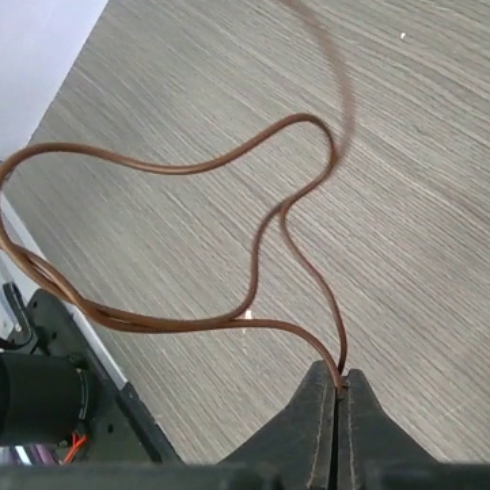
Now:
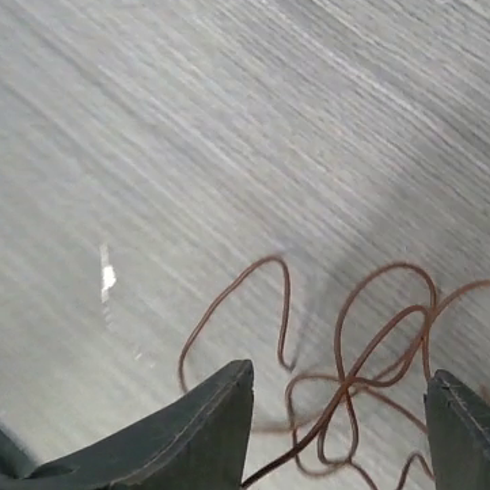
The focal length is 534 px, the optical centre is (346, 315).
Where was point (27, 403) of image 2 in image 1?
[178, 408]
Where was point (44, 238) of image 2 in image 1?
[211, 292]
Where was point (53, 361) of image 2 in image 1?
[202, 377]
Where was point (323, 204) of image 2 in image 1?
[391, 265]
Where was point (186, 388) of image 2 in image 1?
[288, 395]
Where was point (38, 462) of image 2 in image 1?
[177, 453]
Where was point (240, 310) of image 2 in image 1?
[331, 337]
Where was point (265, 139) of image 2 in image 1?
[357, 226]
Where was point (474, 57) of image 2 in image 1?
[488, 173]
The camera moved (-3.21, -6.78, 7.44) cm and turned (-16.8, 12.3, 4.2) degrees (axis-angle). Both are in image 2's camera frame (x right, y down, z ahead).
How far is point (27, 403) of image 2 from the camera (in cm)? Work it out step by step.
Same point in image 1: (178, 408)
Lens distortion: small
Corrected for the turn = (178, 408) rotated by (16.8, -12.3, -4.2) degrees = (45, 269)
Shift in y = 269 - 403 = -134 px
Pixels from centre = 269 - 315 = -46 px
Depth = (focal length * move down - pixels from centre * move ahead) / shift = (534 * (-6.78) - (-46) * 7.44) / (-134) = (-3620.52 - (-342.24)) / (-134) = -3278.28 / (-134) = 24.5 cm
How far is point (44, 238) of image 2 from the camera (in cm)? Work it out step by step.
Same point in image 1: (211, 292)
Lens distortion: small
Corrected for the turn = (211, 292) rotated by (16.8, -12.3, -4.2) degrees = (59, 135)
Shift in y = 135 - 238 = -103 px
Pixels from centre = 135 - 315 = -180 px
Depth = (focal length * move down - pixels from centre * move ahead) / shift = (534 * (-6.78) - (-180) * 7.44) / (-103) = (-3620.52 - (-1339.2)) / (-103) = -2281.32 / (-103) = 22.1 cm
